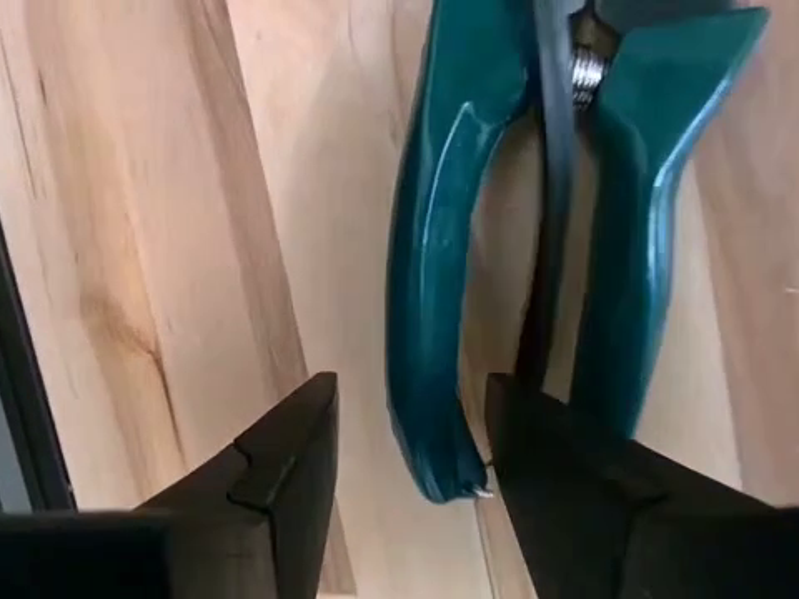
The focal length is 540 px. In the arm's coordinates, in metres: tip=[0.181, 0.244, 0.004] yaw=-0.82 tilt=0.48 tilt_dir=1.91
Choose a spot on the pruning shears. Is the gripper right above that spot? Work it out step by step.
Pruning shears: pixel (428, 250)
Where the gripper would land: (423, 391)
Error right in the image ≈ 0.004 m
Error up in the image ≈ 0.029 m
Image right, in the arm's axes = (cos(yaw), sin(yaw)) = (cos(-0.82), sin(-0.82)) = (0.682, -0.731)
Image up, in the arm's axes = (-sin(yaw), cos(yaw)) = (0.731, 0.682)
Move = error right * image right + error up * image up = 0.004 * (0.682, -0.731) + 0.029 * (0.731, 0.682) = (0.024, 0.017) m
New position = tip + move = (0.181, 0.244) + (0.024, 0.017) = (0.205, 0.261) m
Distance to move = sqrt(0.024^2 + 0.017^2) = 0.029 m
Lined up (within 0.02 m)? 0.029 >= 0.02, so no
